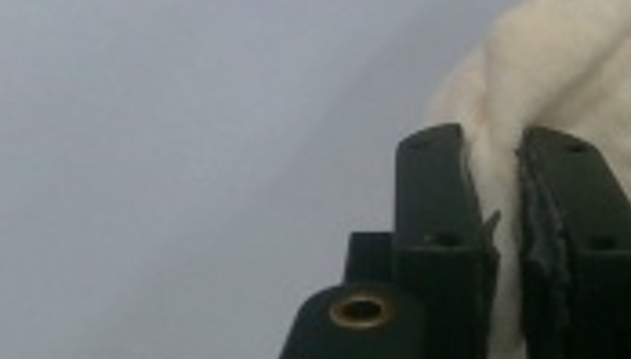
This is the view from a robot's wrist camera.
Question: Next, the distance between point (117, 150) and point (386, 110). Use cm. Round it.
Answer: 6 centimeters

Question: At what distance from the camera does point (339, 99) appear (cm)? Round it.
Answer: 20 centimeters

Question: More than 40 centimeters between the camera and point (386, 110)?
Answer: no

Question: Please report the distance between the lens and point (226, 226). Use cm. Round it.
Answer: 18 centimeters

